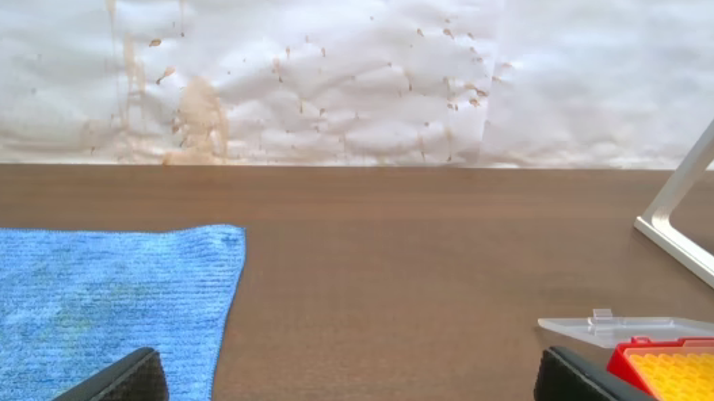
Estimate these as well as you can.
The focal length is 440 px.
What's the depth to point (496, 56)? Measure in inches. 23.4 inches from the camera.
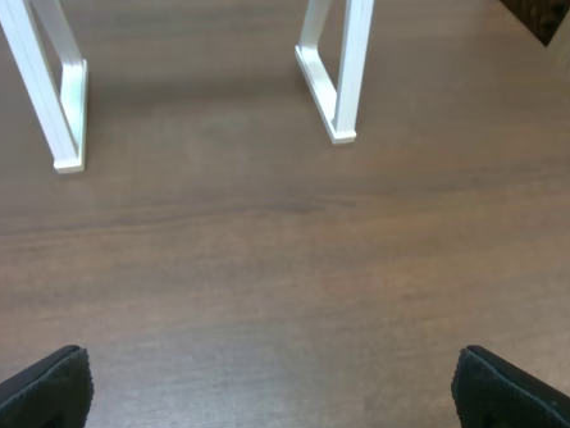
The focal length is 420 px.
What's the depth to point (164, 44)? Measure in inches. 21.4 inches from the camera.
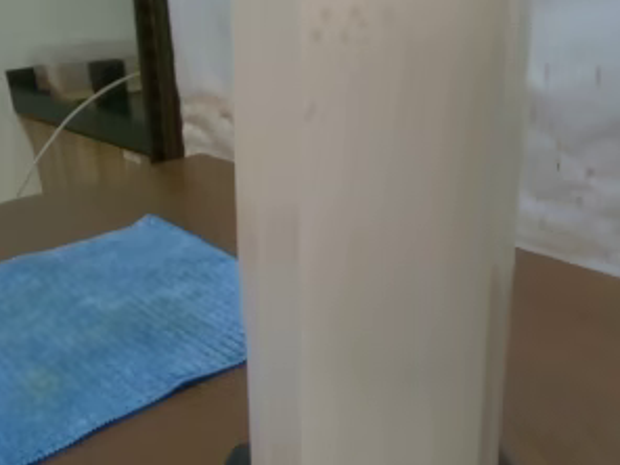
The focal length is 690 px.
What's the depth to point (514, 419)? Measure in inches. 14.8 inches from the camera.
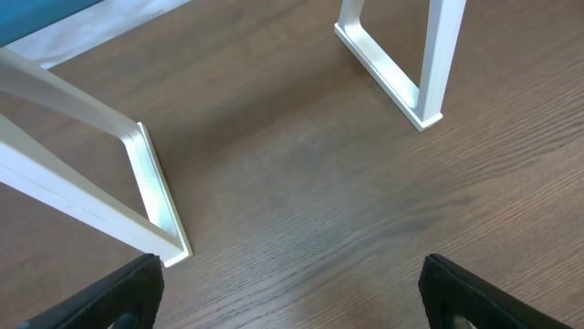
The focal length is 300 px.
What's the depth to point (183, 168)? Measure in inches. 13.1 inches from the camera.
